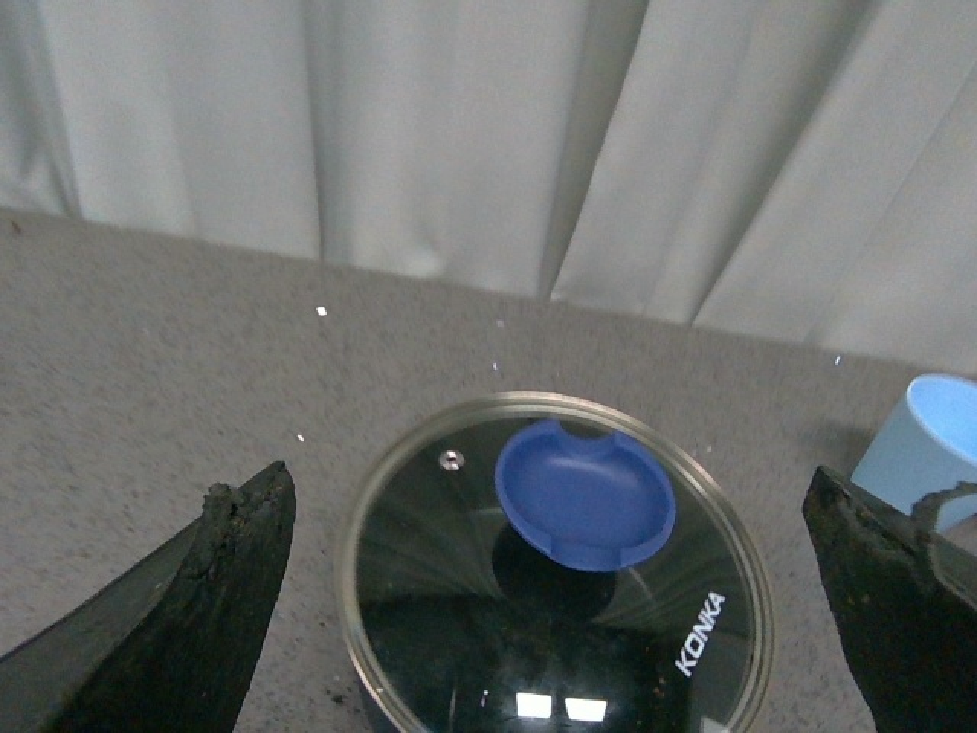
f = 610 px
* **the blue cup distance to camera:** 34.5 centimetres
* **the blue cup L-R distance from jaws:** 24.0 centimetres to the right
